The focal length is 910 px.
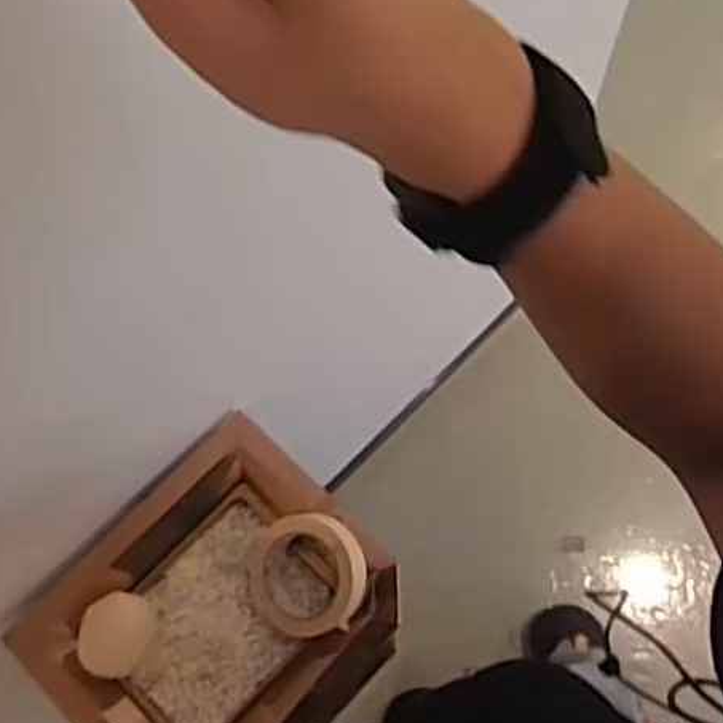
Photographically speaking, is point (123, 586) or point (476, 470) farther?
point (476, 470)

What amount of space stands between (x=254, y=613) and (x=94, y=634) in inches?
5.94

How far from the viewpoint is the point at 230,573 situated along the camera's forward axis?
36.20 inches

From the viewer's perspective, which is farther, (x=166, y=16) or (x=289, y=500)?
(x=289, y=500)

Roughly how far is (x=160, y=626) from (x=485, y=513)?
81.6 centimetres

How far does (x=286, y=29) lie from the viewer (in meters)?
0.18

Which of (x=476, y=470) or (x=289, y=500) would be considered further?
(x=476, y=470)

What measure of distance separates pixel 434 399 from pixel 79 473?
855 millimetres

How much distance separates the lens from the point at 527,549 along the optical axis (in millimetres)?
1572

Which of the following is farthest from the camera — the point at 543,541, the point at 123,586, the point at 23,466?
the point at 543,541

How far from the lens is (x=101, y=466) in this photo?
34.77 inches

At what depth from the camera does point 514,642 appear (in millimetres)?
1524

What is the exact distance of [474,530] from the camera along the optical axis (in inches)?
63.32

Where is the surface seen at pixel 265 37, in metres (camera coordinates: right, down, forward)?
(-0.019, -0.065, 0.182)

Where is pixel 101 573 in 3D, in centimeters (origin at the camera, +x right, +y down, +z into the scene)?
(-25.7, 21.0, 90.7)

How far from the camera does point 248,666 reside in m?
0.89

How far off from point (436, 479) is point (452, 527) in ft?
0.29

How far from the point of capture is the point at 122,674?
85.3 cm

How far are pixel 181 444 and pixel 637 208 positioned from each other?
0.72 meters

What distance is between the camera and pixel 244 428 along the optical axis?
3.021 feet

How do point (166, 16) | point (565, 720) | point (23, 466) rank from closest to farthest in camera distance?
1. point (166, 16)
2. point (565, 720)
3. point (23, 466)

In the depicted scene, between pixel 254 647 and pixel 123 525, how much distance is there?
177mm

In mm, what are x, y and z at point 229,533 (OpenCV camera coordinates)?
(-135, 176, 930)
